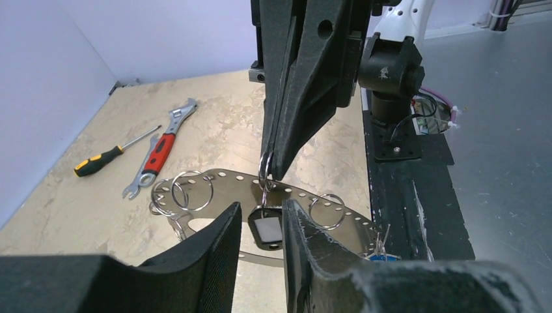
[request] Estimate the true distance between the point at <497, 73> and the point at <138, 91>. Report lengths in centimeters.
[reply] 86 cm
[request] depth from camera for the point at <329, 259>
Report lengths in centimeters.
[reply] 8 cm
[request] If you measured from the camera, how much farther would the point at <138, 91> be than the point at <421, 89>, in centimeters?
[reply] 27 cm
[request] camera to the point at <68, 154> longer than camera to the point at <476, 67>?
[reply] yep
[request] How far is the point at <197, 96> from where the picture was taken, in centimeters?
[reply] 71 cm
